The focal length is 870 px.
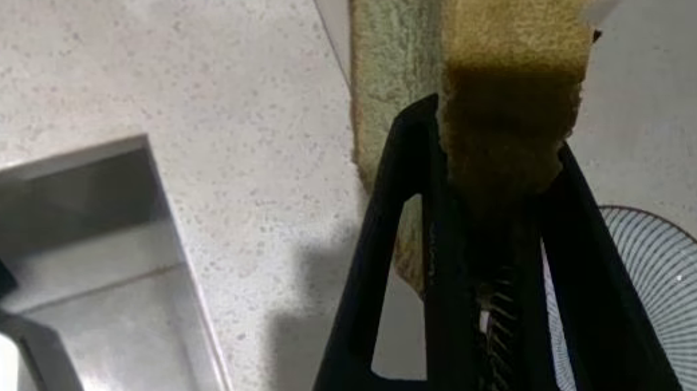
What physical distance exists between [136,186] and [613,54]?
13.39 inches

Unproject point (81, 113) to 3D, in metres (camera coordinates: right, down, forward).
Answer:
(-0.156, -0.049, 0.513)

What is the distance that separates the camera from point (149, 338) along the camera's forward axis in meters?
1.351

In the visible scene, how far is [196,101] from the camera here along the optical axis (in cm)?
53.1

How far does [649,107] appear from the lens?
0.602 metres

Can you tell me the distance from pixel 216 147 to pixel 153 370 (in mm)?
895

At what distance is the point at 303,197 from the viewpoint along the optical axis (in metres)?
0.534

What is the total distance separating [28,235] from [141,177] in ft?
2.848

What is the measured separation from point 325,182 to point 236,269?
0.076 m

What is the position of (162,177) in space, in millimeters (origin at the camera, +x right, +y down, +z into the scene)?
(-109, -11, 518)

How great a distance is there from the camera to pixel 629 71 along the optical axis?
0.604 m

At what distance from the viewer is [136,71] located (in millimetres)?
526

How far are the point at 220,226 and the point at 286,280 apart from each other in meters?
0.050

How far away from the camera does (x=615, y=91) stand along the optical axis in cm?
59.7

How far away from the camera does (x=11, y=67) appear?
20.10 inches

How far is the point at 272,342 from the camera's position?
0.512 m

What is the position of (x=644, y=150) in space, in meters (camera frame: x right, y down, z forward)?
(0.207, -0.032, 0.593)
